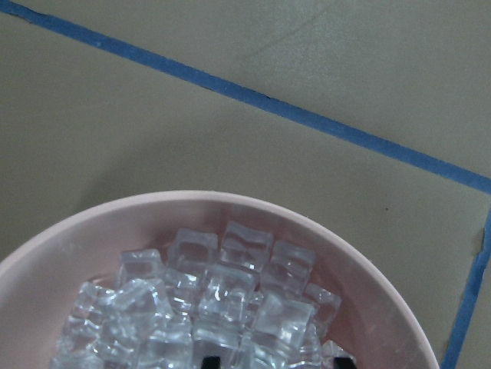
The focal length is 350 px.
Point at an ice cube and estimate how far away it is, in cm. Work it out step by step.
Pixel: (246, 246)
Opposite edges: (222, 240), (269, 253)
Size in the image = √((269 − 222)² + (253 − 240)²) = 49 px
Physical size ≈ 2.4 cm
Depth = focal length × physical size ÷ size in the image = 350 × 2.4 ÷ 49 = 17.1 cm
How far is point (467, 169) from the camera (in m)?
0.242
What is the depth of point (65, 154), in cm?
23.3
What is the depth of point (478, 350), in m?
0.234
